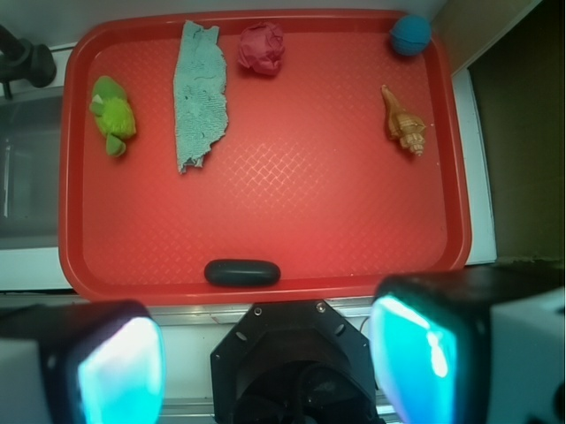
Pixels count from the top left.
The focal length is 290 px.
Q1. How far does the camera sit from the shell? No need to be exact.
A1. Somewhere near 0.28 metres.

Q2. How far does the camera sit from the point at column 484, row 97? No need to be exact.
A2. Its depth is about 0.30 metres.

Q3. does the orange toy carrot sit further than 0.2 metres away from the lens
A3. I can't tell, because I don't see any orange toy carrot.

